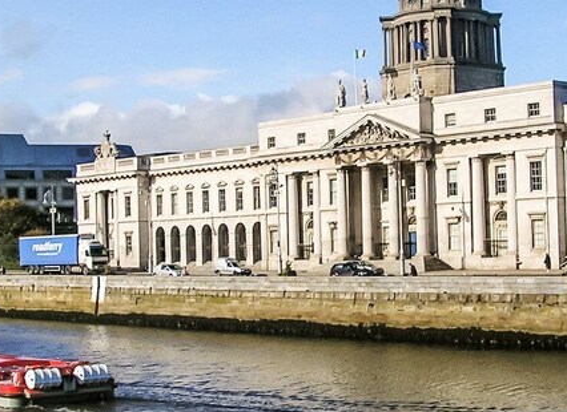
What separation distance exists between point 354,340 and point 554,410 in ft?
87.2

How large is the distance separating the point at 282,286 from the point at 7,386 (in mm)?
30927

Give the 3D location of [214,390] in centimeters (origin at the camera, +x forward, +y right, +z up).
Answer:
(4941, -265, -712)

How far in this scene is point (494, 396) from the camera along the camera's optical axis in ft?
151

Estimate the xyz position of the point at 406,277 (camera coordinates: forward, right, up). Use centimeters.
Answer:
(6983, 670, -388)

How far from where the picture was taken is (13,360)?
50.4m

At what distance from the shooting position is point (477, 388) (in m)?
48.1

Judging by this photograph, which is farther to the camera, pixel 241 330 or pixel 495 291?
pixel 241 330

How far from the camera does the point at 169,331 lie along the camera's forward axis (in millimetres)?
79605

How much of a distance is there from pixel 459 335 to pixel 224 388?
18666mm

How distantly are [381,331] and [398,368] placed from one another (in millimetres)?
13603

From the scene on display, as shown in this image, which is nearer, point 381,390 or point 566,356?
point 381,390

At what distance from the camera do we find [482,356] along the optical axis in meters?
58.8

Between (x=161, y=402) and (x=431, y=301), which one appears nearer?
(x=161, y=402)

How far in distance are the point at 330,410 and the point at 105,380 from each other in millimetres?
9160

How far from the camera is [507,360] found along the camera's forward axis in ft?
186

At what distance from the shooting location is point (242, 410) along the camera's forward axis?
44205mm

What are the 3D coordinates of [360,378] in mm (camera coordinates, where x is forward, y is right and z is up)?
(52238, 3117, -7026)

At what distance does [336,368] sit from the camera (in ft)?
183

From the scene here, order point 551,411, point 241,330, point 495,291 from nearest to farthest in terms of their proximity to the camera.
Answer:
point 551,411
point 495,291
point 241,330

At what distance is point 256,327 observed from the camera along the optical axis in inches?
2967

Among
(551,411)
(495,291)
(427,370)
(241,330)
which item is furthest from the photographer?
(241,330)

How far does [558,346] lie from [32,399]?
85.7ft
